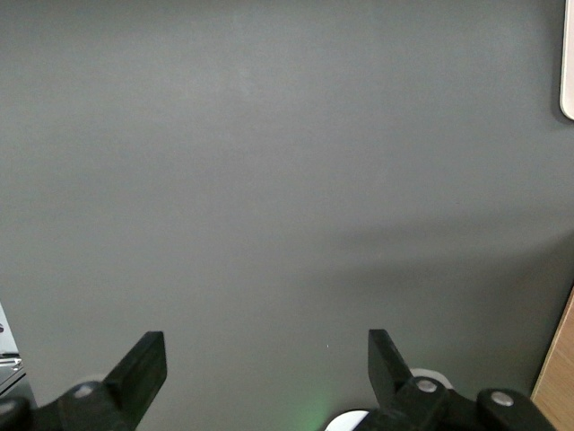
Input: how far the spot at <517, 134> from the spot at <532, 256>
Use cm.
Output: 20.8 cm
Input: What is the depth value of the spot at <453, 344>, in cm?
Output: 63.5 cm
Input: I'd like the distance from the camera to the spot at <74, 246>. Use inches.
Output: 25.6 in
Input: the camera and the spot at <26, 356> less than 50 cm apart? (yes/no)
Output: no
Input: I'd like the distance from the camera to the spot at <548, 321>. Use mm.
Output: 610 mm
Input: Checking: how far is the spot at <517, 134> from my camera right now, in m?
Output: 0.545 m
